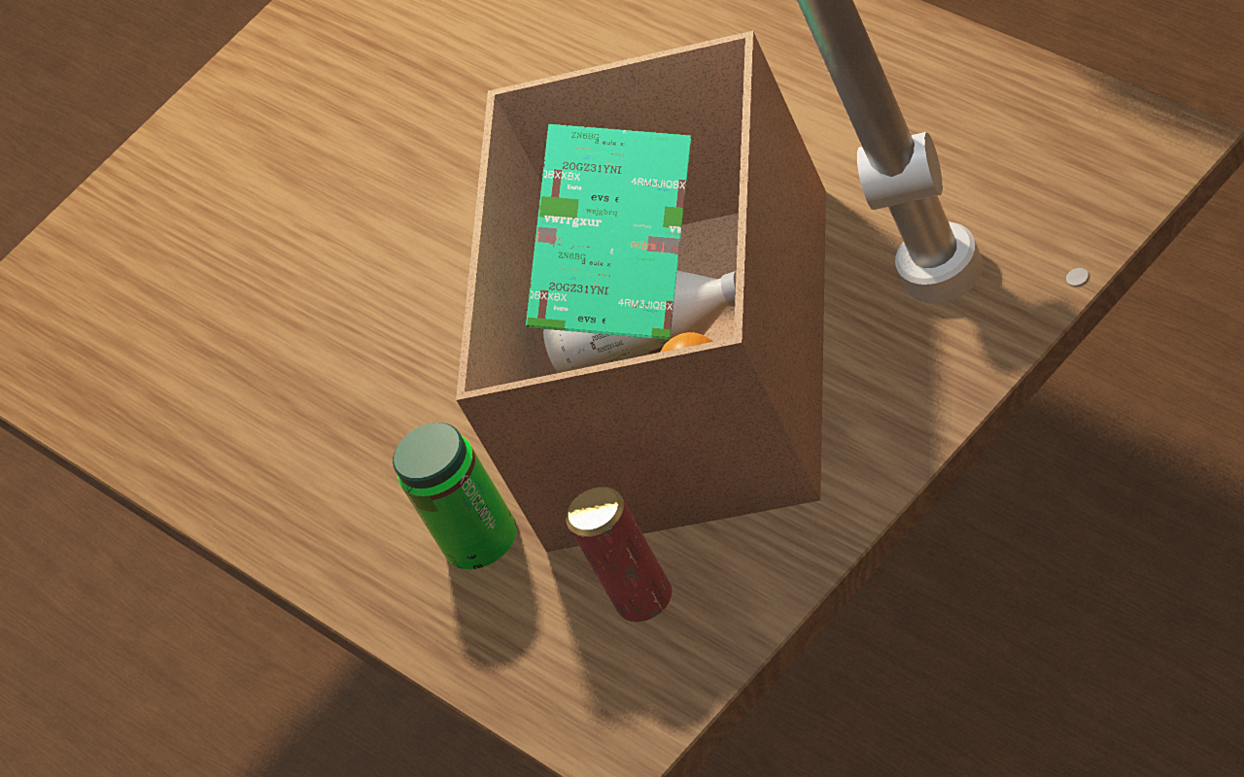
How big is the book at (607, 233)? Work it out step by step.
Actual size ≈ 18.9 cm
Endpoints: (597, 333), (618, 131)
Size in the image = √((618 - 597)² + (333 - 131)²) = 203 px
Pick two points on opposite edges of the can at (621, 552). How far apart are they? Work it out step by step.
Actual size ≈ 5.3 cm
Endpoints: (592, 569), (646, 539)
Size in the image = √((646 - 592)² + (569 - 539)²) = 62 px
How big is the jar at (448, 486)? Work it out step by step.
Actual size ≈ 14.5 cm
Endpoints: (414, 429), (493, 561)
Size in the image = √((493 - 414)² + (561 - 429)²) = 154 px
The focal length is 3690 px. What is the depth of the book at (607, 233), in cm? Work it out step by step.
Depth = focal length × actual size / size in the image = 3690 × 18.9 / 203 = 343.6 cm
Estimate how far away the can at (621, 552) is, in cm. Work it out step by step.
Depth = focal length × actual size / size in the image = 3690 × 5.3 / 62 = 315.4 cm
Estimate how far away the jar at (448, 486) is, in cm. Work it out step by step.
Depth = focal length × actual size / size in the image = 3690 × 14.5 / 154 = 347.4 cm
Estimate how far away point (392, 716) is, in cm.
432.1
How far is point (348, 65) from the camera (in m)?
3.885
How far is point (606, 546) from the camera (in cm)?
316.6
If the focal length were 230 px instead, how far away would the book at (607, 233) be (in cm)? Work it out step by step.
Depth = focal length × actual size / size in the image = 230 × 18.9 / 203 = 21.4 cm
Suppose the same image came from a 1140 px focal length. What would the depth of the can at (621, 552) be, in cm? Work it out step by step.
Depth = focal length × actual size / size in the image = 1140 × 5.3 / 62 = 97.5 cm
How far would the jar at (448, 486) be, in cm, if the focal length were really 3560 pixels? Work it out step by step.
Depth = focal length × actual size / size in the image = 3560 × 14.5 / 154 = 335.2 cm
